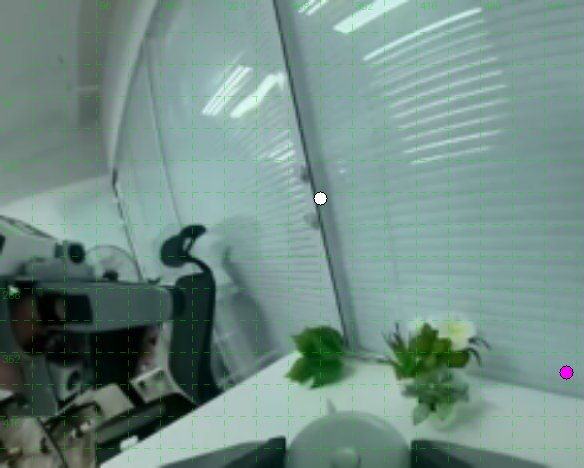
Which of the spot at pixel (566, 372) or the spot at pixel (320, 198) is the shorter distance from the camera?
The spot at pixel (566, 372) is closer.
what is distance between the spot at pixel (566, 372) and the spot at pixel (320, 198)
I get 60.7 centimeters.
